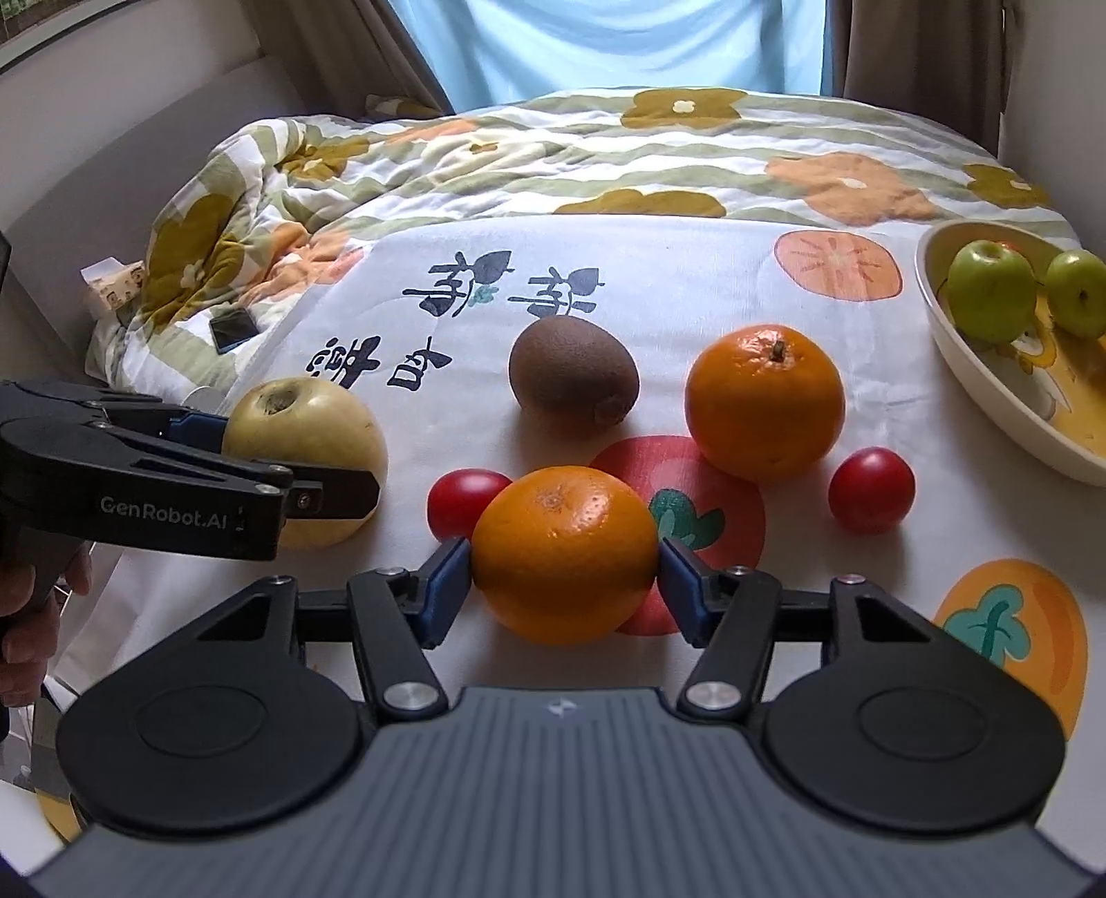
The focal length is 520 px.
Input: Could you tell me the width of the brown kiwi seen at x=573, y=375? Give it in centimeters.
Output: Maybe 5.8 cm.
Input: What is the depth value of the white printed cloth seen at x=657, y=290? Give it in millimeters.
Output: 274 mm or so.
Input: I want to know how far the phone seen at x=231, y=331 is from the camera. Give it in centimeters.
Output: Estimated at 71.6 cm.
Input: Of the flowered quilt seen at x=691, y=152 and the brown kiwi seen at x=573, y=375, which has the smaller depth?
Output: Should be the brown kiwi.
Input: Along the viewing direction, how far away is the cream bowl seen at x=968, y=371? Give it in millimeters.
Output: It's about 167 mm away.
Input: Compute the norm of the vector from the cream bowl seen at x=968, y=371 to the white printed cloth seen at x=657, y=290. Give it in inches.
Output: Estimated: 6.6 in.
